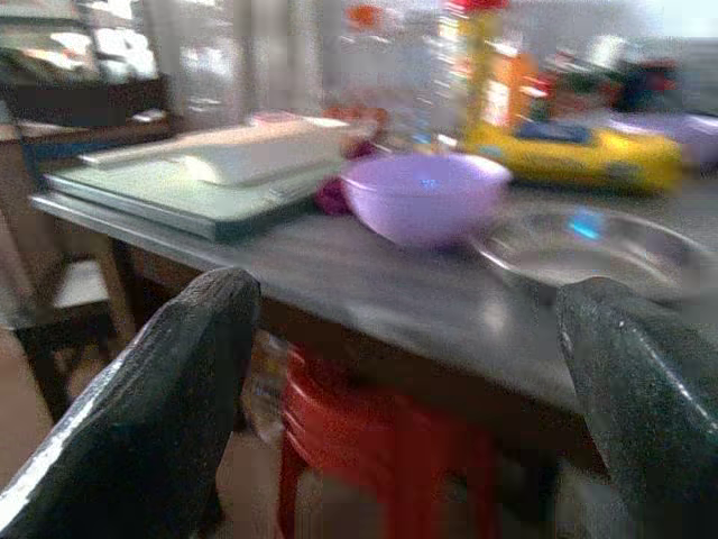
Compared with the spot at pixel (426,336), is the spot at pixel (249,213) closer to the camera? (Y/N)
=> N
Guess how far the spot at pixel (519,237) is from the lens. No need to be exact.
=> 33 cm
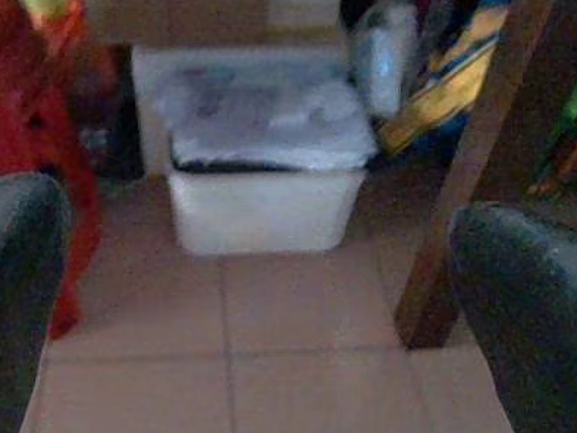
Compared with the spot at pixel (144,391), is the spot at pixel (21,6) closer to the camera? (Y/N)
=> Y
Guess how far the spot at pixel (494,0) is from the lens. No need to be exact.
=> 87 cm
